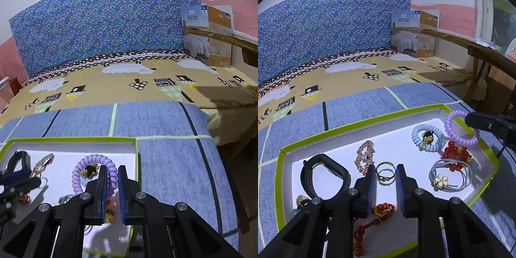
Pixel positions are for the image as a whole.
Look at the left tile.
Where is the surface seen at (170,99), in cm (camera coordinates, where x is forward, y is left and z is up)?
(45.2, -14.6, 10.5)

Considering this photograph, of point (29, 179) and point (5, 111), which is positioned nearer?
point (29, 179)

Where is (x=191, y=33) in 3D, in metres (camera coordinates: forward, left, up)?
(0.856, -0.577, 0.826)

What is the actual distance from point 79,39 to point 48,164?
123.5 centimetres

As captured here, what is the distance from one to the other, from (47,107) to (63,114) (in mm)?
256

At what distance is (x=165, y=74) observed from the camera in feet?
2.174

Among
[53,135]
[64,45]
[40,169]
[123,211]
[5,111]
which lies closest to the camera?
[123,211]

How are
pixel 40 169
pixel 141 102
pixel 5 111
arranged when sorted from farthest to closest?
pixel 5 111
pixel 141 102
pixel 40 169

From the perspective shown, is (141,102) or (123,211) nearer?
(123,211)

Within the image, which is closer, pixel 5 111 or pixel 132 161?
pixel 132 161

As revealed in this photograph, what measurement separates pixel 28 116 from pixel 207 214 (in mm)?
493

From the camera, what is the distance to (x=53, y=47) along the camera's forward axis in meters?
0.978

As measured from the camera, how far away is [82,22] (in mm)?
877

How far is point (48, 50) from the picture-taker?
3.236 feet

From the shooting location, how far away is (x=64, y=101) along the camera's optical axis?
0.518 meters

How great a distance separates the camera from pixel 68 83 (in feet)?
2.321

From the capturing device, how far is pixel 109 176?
0.120 metres

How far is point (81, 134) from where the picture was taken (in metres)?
0.248

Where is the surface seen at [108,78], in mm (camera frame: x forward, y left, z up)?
(679, 104, 269)

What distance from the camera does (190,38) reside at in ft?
2.980

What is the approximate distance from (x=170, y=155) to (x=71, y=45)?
1303mm

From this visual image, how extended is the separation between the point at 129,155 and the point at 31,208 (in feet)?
0.570

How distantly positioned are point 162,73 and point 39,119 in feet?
2.080
